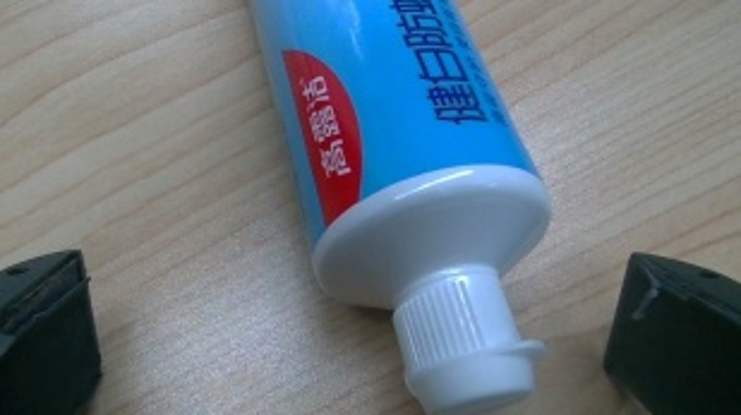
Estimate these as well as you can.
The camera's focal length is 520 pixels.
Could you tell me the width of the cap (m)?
0.016 meters
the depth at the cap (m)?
0.069 meters
